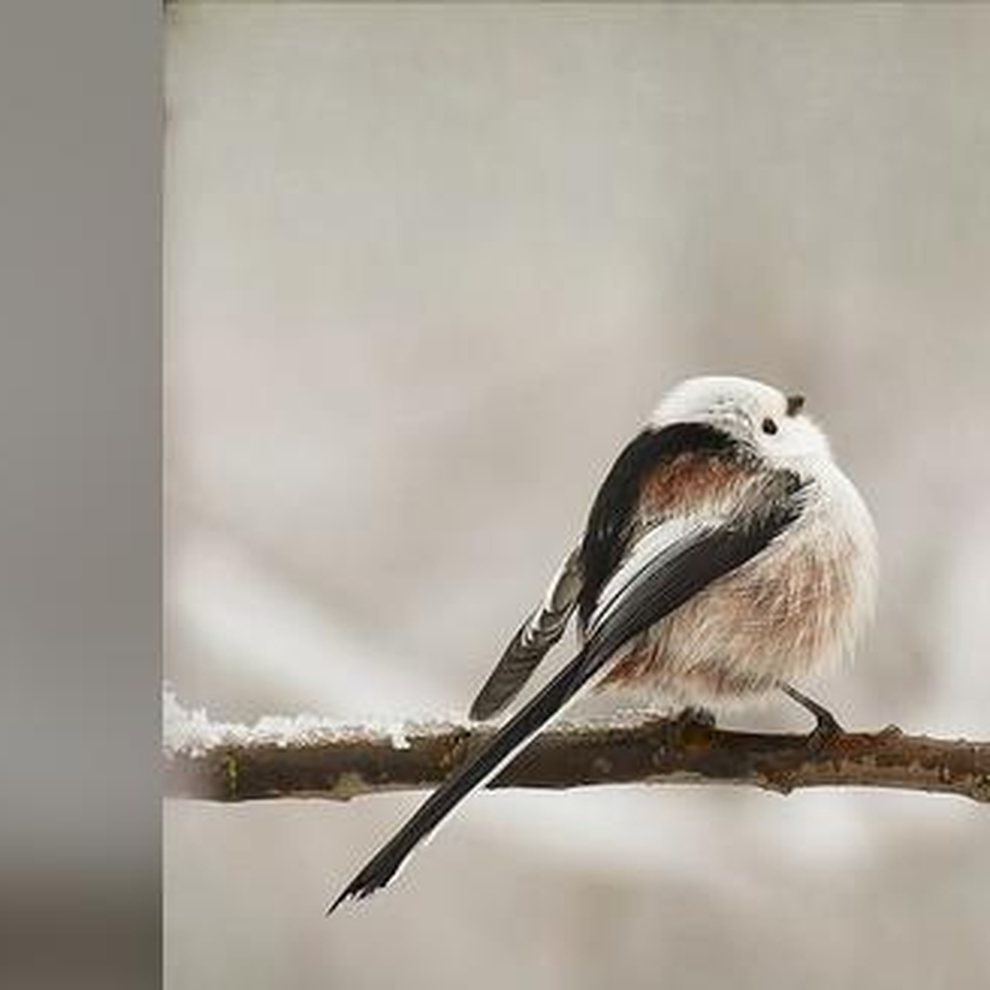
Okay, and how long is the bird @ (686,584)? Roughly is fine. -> 14cm
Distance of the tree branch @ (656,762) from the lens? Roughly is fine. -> 39cm
